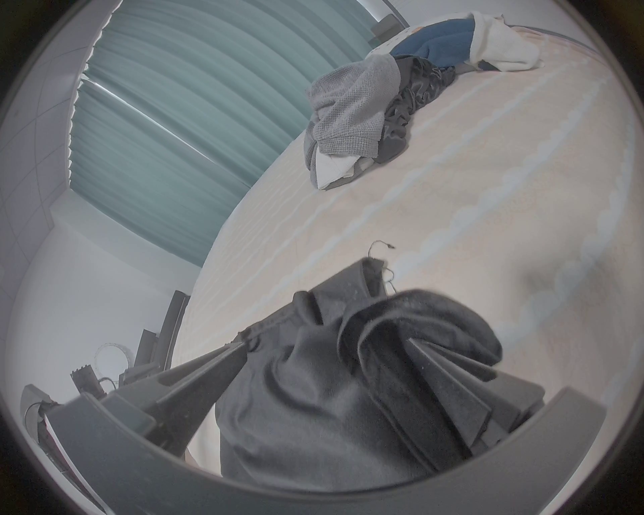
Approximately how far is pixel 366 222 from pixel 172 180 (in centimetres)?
203.4

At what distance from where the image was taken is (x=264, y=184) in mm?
799

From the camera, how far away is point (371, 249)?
0.507 feet

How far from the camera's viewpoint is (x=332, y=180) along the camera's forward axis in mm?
239

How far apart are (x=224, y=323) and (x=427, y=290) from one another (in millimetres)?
384

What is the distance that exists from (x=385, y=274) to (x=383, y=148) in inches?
6.17

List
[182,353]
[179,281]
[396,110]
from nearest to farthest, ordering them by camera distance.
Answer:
[396,110] → [182,353] → [179,281]

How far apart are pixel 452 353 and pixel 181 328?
1.183 meters

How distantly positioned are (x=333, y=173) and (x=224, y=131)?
1.486 meters

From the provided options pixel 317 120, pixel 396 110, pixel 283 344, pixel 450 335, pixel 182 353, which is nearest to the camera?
pixel 450 335

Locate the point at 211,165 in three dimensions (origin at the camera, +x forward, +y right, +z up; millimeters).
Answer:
(1296, -984, 827)

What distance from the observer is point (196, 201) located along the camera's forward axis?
152.6 cm

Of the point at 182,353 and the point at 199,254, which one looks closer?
the point at 182,353

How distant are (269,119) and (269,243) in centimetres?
131.0

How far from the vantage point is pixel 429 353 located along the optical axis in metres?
0.066

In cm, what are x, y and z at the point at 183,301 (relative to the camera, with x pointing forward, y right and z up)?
(193.7, -185.8, -59.0)

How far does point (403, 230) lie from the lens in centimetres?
13.9

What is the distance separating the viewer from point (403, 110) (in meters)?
0.188

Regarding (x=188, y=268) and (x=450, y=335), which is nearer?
(x=450, y=335)

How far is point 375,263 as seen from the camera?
133 millimetres

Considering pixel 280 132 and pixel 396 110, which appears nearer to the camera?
pixel 396 110

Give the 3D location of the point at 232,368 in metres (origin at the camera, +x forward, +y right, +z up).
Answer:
(0.072, -0.044, -0.055)

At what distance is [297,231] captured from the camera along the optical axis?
0.277 m
